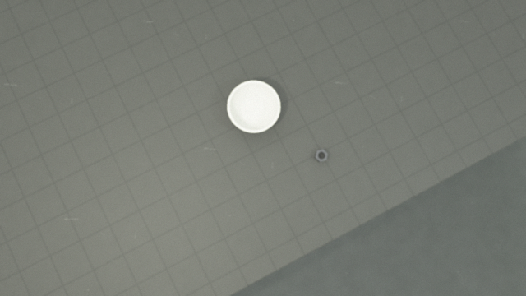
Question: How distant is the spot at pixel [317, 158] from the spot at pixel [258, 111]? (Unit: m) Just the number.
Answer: 0.13

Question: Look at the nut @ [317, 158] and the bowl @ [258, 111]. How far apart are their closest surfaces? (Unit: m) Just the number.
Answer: 0.09

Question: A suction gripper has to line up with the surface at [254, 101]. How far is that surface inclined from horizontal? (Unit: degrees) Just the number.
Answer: 2

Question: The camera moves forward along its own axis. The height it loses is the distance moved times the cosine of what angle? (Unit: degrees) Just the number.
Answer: 7

